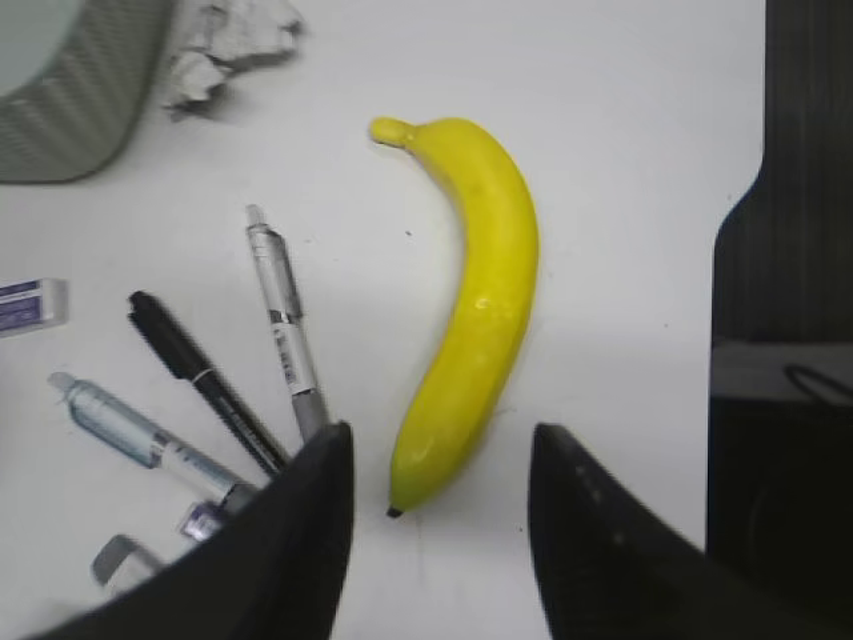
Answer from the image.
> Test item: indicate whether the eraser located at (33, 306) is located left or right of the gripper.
left
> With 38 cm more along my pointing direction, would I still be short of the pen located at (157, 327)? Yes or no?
no
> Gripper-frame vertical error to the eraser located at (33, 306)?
down 3.3 cm
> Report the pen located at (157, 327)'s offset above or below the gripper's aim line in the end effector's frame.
down 4.1 cm
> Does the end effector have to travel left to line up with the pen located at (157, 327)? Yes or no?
yes
